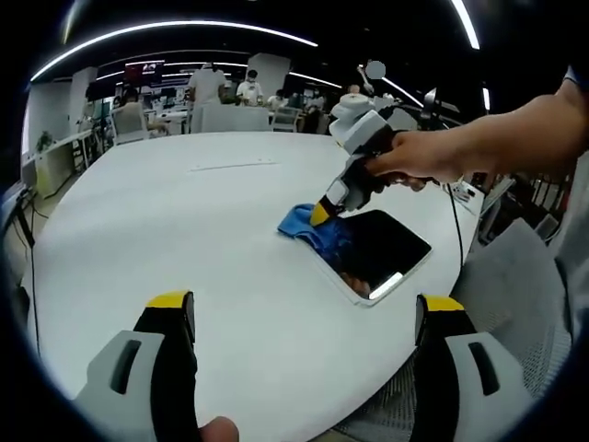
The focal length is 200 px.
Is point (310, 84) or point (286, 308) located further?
point (310, 84)

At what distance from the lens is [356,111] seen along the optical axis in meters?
0.215

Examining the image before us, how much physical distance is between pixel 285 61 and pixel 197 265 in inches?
215.99

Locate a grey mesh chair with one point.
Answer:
(525, 295)

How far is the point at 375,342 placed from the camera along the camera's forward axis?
0.570ft

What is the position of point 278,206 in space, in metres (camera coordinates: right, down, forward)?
(-0.048, -0.024, 0.390)

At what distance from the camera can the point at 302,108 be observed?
360.8 cm

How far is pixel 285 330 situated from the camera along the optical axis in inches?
7.05

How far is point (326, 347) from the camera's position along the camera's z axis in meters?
0.166

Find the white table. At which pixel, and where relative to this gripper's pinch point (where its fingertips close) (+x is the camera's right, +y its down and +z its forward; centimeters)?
[183, 221], offset (-20.8, -4.6, 17.6)

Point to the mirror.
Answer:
[373,252]

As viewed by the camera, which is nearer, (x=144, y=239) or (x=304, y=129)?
(x=144, y=239)

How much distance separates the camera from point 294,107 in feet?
11.329

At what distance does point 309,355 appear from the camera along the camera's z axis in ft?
0.514

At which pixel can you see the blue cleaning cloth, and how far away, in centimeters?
[304,226], 30.6 centimeters

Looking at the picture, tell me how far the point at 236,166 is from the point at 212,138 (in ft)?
1.572

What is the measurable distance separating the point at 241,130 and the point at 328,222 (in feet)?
3.533

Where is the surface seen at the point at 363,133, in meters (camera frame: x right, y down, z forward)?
(0.075, -0.105, 0.214)

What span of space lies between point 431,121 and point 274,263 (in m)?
2.188

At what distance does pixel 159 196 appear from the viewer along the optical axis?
1.165ft

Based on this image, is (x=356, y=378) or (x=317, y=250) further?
(x=317, y=250)
